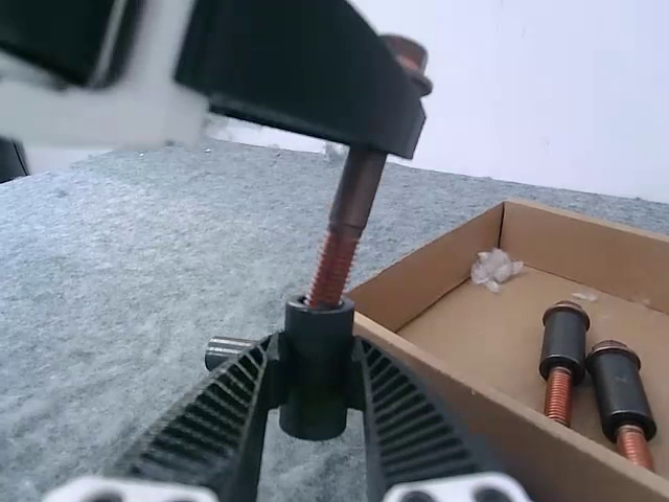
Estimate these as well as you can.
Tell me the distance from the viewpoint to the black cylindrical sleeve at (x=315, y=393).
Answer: The estimated depth of the black cylindrical sleeve at (x=315, y=393) from the camera is 11.9 centimetres.
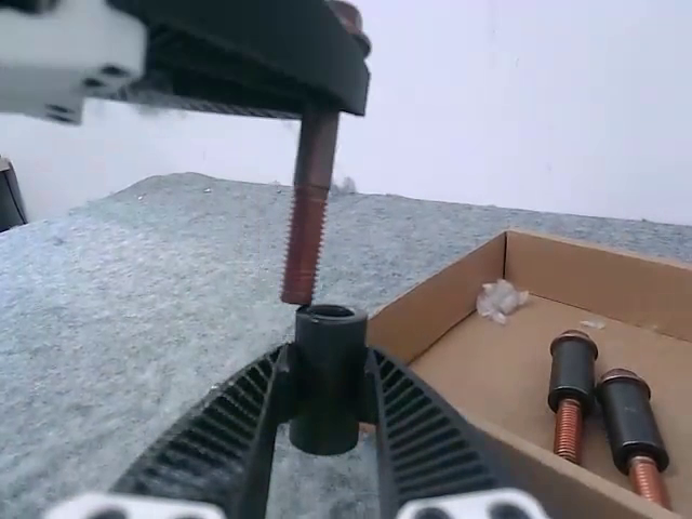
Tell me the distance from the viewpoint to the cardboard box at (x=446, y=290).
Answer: The estimated depth of the cardboard box at (x=446, y=290) from the camera is 26.9 centimetres.
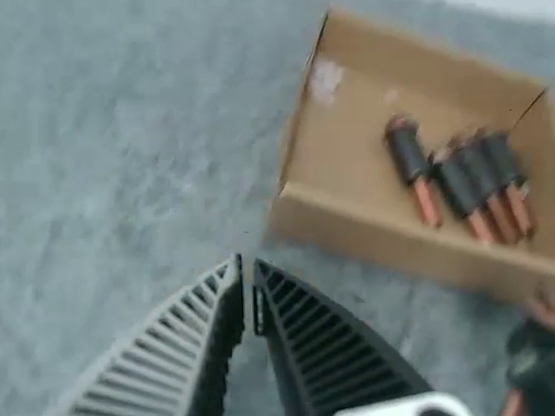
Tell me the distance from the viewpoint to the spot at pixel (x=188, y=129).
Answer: The estimated depth of the spot at pixel (x=188, y=129) from the camera is 26.3 centimetres.
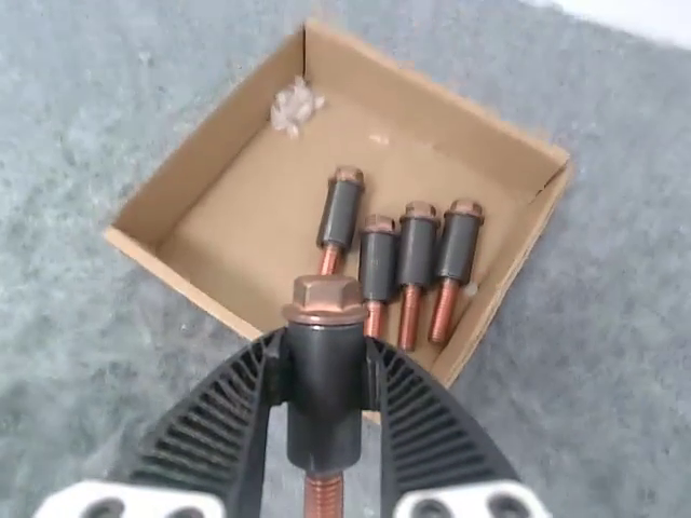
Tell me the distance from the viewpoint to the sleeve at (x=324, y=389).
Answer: The estimated depth of the sleeve at (x=324, y=389) from the camera is 11.8 centimetres.
